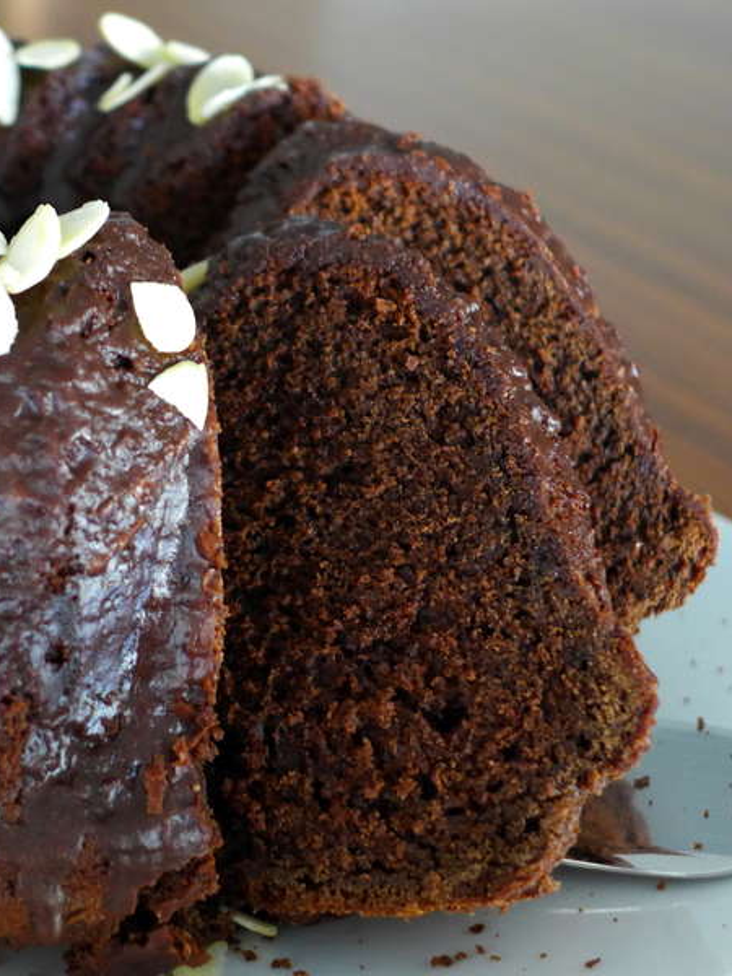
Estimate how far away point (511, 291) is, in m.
0.298
